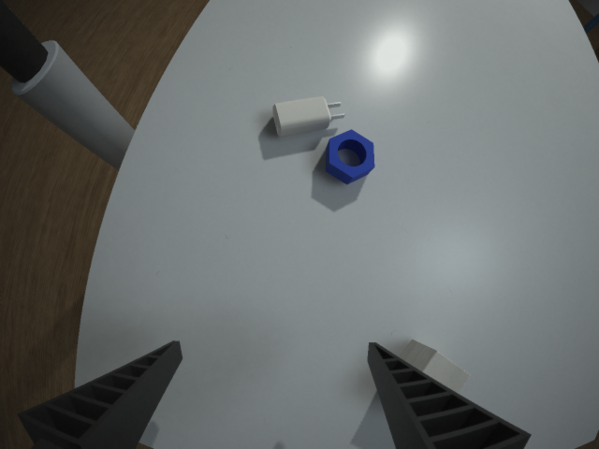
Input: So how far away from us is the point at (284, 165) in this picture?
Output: Approx. 25.0 centimetres.
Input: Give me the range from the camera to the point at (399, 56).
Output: Approx. 28.2 centimetres.
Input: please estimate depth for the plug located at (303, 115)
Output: Approx. 23.6 centimetres.
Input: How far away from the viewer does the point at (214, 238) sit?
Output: Approx. 23.5 centimetres.
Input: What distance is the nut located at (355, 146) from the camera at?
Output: Approx. 24.7 centimetres.
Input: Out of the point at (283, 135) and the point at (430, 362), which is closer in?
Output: The point at (430, 362).
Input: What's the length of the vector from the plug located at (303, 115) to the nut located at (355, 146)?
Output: Approx. 5.2 centimetres.
